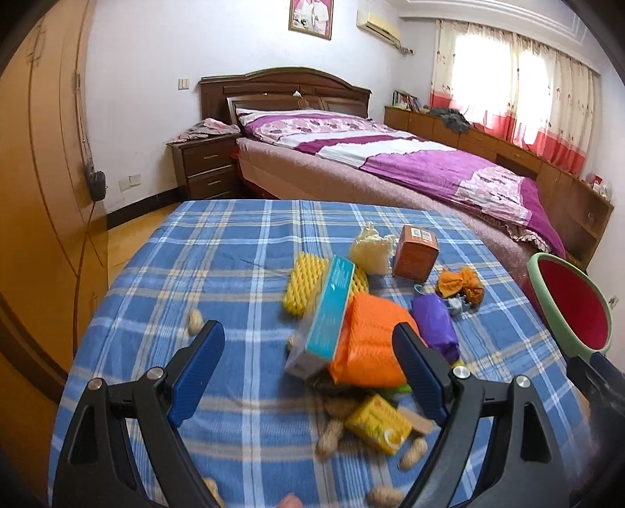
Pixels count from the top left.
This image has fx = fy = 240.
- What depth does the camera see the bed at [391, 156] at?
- 39.1 inches
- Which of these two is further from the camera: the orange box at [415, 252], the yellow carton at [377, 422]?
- the orange box
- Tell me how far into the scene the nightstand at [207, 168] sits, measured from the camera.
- 57.5 inches
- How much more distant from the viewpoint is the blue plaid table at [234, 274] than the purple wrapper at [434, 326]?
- 3.7 inches
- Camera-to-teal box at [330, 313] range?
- 6.1 inches
